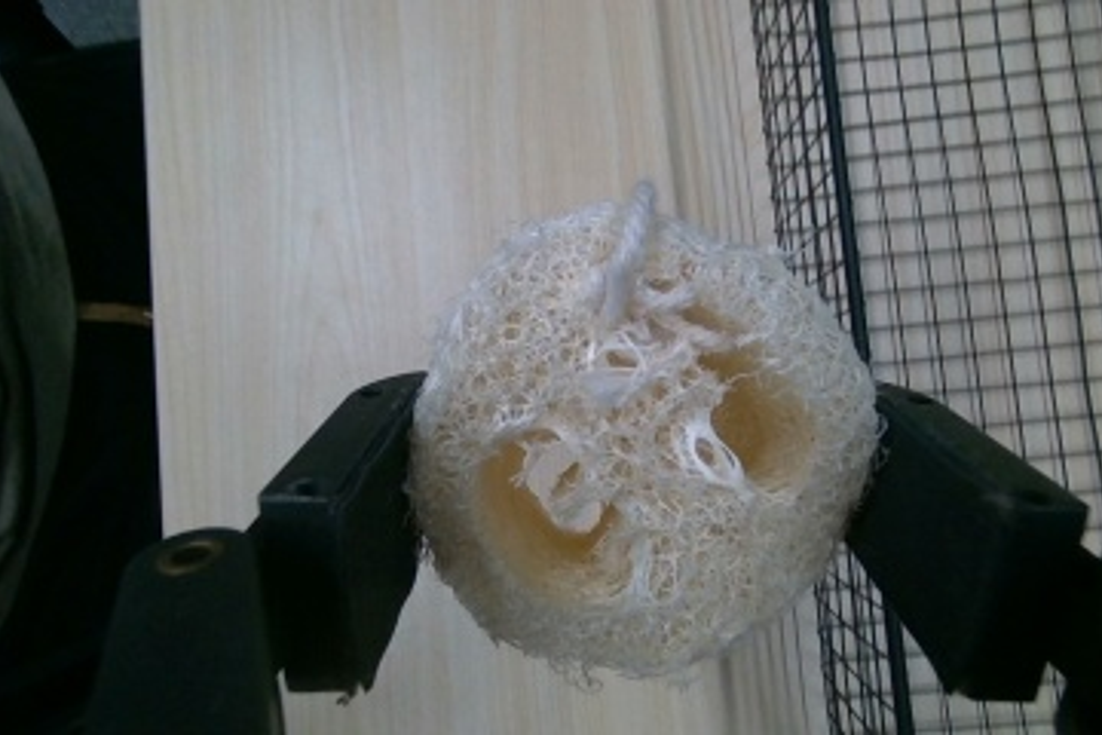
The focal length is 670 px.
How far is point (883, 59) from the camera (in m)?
0.252
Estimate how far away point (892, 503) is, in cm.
8.2
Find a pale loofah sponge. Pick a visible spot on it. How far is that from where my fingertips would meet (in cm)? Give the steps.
Where the fingertips would meet: at (620, 418), depth ≈ 11.2 cm
Pale loofah sponge: at (644, 442), depth ≈ 7.0 cm
Forward = object depth - fingertip depth = 7.0 - 11.2 = -4.2 cm
Right of the fingertips ≈ -0.1 cm
Down from the fingertips ≈ -0.1 cm
Total distance = sqrt(forward^2 + right^2 + down^2) = sqrt((-4.2)^2 + (-0.1)^2 + (-0.1)^2) = 4.2 cm
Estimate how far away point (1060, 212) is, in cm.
24.4
